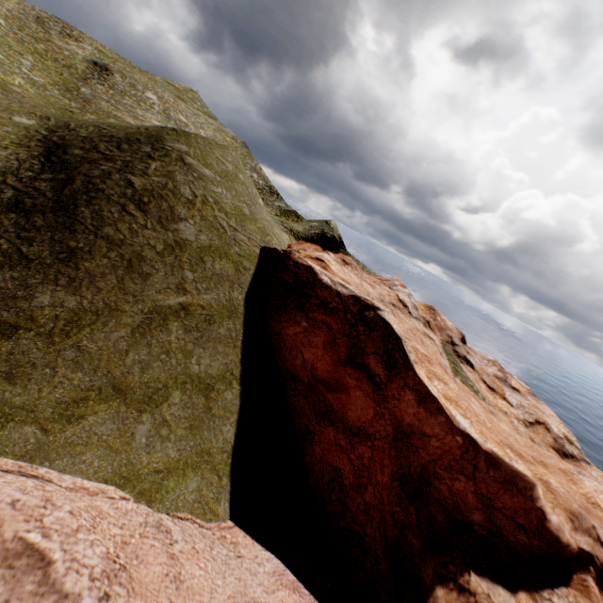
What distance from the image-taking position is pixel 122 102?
36.5 m

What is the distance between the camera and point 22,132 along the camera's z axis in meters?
18.3

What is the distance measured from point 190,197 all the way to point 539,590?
2832cm

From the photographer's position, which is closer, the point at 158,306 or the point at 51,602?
the point at 51,602

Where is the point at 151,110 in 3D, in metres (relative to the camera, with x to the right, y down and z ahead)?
(-19.94, -25.31, 40.00)

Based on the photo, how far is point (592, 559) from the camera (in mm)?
16766

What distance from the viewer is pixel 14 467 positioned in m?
9.30

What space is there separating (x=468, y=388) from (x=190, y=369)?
82.8 feet

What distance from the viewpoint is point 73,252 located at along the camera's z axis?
45.5 feet

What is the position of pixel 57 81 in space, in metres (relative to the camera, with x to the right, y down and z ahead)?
(-25.70, -23.12, 31.69)

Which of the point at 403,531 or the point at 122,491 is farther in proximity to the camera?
the point at 403,531

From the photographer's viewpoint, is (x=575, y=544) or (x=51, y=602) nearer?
(x=51, y=602)

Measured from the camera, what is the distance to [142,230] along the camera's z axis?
16000 mm

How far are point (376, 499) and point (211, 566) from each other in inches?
309

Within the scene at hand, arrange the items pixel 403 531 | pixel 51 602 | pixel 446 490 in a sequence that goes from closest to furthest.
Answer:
pixel 51 602, pixel 403 531, pixel 446 490

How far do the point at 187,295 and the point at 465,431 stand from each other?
16093mm

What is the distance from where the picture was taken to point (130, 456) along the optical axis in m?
11.6

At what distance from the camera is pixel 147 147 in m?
19.3

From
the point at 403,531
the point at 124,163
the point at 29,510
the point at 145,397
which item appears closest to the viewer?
the point at 29,510

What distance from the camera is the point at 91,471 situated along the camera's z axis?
10.6 m

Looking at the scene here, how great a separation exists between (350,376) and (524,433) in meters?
23.2

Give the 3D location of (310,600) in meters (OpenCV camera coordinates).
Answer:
(0.34, 11.50, 11.59)

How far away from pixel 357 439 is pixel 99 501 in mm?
11408
